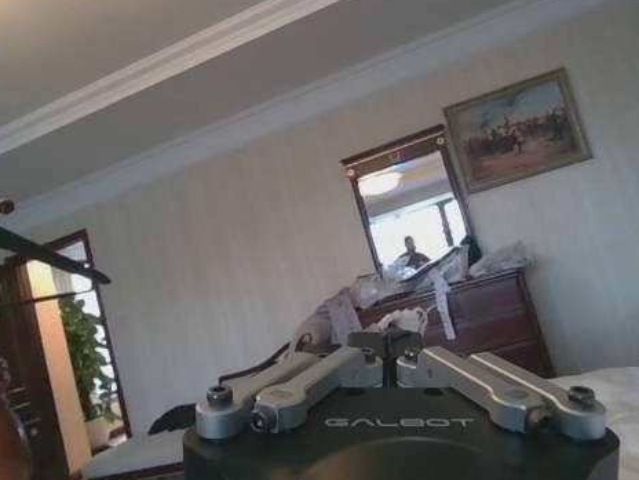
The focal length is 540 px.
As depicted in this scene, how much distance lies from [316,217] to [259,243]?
49.1cm

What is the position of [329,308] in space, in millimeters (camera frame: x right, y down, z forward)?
(69, 420, 3367)

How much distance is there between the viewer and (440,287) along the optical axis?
10.066ft

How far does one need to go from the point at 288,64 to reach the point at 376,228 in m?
1.230

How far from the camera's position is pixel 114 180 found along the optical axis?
14.954ft

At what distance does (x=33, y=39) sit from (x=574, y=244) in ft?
10.606

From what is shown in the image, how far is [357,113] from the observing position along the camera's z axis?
12.414ft

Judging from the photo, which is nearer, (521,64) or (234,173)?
(521,64)

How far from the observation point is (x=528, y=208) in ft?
11.080

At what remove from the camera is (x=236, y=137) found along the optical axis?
162.82 inches

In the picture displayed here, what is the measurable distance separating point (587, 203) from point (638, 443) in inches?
100.94

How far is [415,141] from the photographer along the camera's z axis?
11.771ft

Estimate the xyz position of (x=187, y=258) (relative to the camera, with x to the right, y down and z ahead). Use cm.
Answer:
(-102.0, 14.2, 430.4)

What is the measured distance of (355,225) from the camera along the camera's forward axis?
149.56 inches

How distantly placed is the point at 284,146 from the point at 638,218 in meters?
2.417

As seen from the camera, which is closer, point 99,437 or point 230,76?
point 230,76

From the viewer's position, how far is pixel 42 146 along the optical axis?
3.702 meters

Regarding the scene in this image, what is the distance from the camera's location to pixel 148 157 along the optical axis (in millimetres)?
4410

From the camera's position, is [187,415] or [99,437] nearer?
[187,415]

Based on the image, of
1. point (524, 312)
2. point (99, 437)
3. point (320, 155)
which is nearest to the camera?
point (524, 312)

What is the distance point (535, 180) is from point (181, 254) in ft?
8.827

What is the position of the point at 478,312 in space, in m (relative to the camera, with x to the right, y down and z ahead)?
(0.908, 0.412, 3.041)

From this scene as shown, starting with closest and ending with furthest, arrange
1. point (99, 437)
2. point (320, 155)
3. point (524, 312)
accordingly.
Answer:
point (524, 312)
point (320, 155)
point (99, 437)
